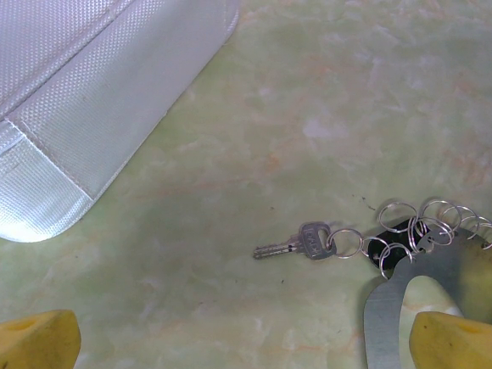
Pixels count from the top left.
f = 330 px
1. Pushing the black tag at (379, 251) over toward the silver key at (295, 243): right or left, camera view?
Left.
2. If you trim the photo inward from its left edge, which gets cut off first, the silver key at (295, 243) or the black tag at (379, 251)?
The silver key.
